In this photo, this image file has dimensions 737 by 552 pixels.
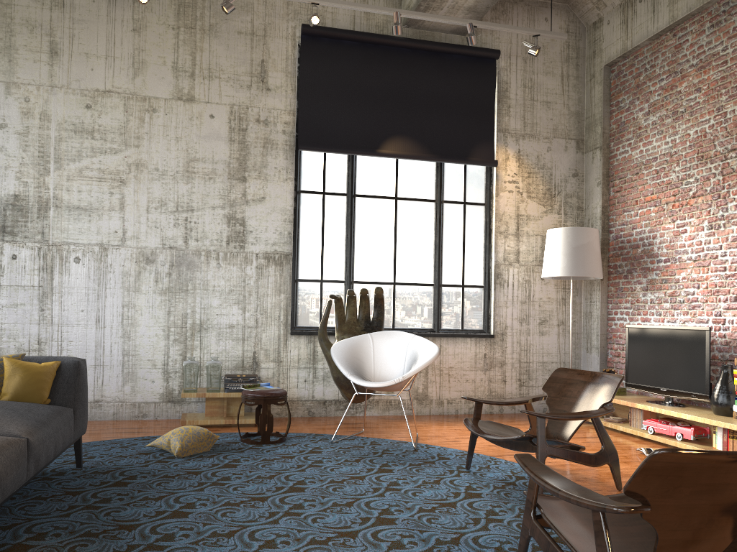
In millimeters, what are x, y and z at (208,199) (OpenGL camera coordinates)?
(-1778, 1080, -7084)

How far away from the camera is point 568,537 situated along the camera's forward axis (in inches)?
97.6

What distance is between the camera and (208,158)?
7.09 meters

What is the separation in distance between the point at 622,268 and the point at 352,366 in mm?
3700

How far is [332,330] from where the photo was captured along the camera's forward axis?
294 inches

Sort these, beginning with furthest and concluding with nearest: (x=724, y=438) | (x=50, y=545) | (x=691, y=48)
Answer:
(x=691, y=48) → (x=724, y=438) → (x=50, y=545)

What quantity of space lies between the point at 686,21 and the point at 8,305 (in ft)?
25.1

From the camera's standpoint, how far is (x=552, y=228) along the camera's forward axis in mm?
7430

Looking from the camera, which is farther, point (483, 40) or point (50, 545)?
point (483, 40)

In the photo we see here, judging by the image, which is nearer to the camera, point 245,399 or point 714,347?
point 245,399

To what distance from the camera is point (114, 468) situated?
473cm

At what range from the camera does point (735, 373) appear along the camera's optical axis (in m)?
5.53

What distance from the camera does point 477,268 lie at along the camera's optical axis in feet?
26.2

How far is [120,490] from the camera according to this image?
13.6 ft

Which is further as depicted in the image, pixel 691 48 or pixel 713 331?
pixel 691 48

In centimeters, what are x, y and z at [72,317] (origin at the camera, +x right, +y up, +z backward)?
(-312, -22, -671)

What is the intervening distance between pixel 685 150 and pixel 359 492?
5028mm

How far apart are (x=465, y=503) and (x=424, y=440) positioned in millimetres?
2051

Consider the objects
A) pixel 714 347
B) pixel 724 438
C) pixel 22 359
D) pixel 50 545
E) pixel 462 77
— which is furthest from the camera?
pixel 462 77

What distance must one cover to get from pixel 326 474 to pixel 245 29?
5.13 m

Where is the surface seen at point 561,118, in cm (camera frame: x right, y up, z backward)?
(247, 229, -819)

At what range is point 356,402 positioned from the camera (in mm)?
7051

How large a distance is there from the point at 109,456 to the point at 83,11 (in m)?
4.75
